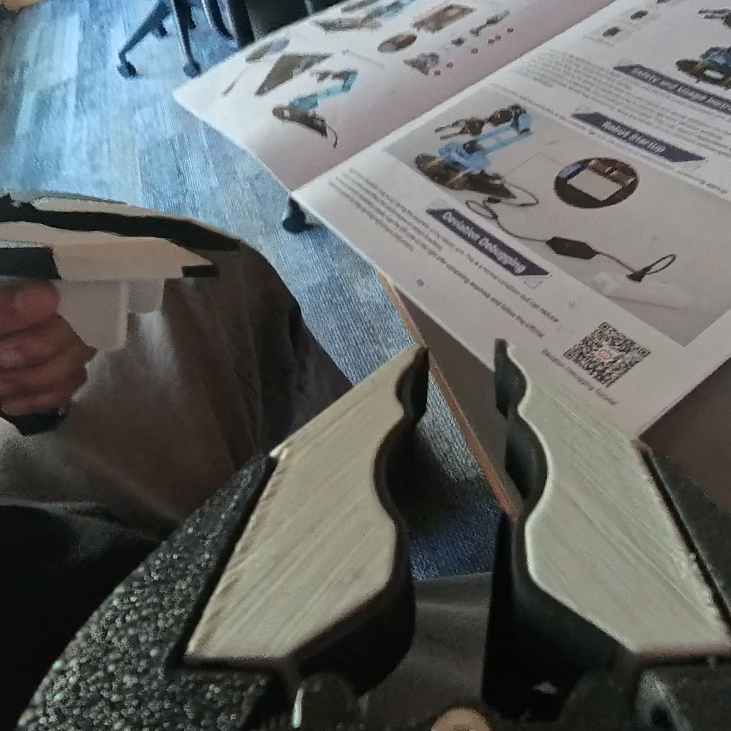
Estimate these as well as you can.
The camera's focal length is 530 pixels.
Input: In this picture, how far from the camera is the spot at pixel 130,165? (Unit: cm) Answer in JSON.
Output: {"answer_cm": 214.2}
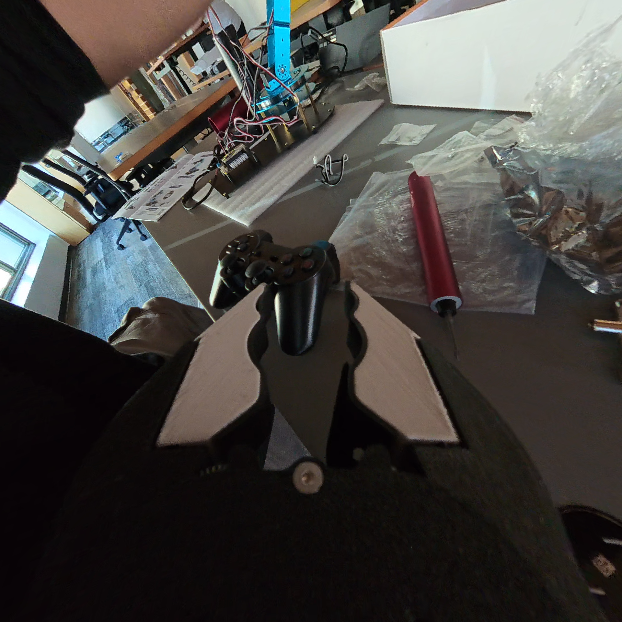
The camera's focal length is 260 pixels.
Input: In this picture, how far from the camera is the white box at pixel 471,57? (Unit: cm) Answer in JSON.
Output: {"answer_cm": 27.4}
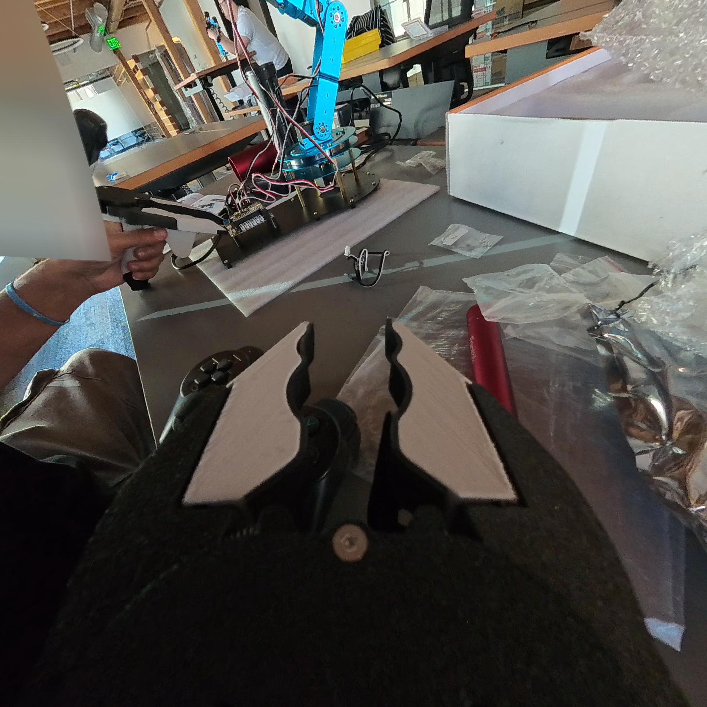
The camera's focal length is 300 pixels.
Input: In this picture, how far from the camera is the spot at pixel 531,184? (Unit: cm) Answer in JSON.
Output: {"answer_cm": 27.3}
